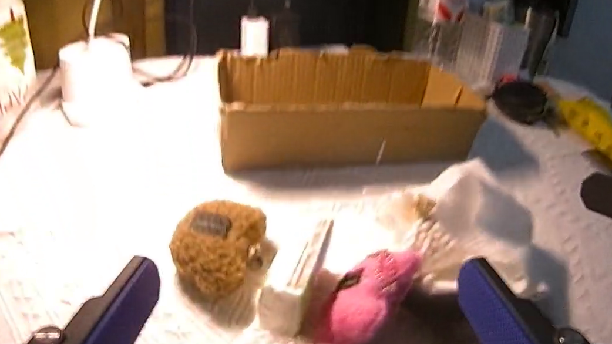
1. So which is further, the pink plush at pixel (372,290) or the brown fuzzy ball at pixel (212,242)?
The brown fuzzy ball.
2. Do you know how wide the brown fuzzy ball at pixel (212,242) is, in mm? A rough figure will do.
51 mm, roughly.
3. Need depth of the desk lamp at pixel (97,81) from the camera. [mm] A rough figure will do.
About 363 mm.
